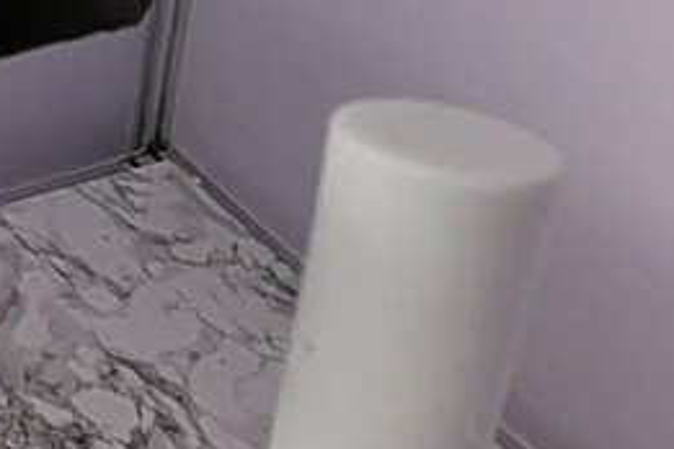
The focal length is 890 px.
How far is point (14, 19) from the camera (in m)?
0.094
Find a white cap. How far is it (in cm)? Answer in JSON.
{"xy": [437, 194], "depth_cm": 5.1}
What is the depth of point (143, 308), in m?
0.734
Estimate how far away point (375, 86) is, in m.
0.762
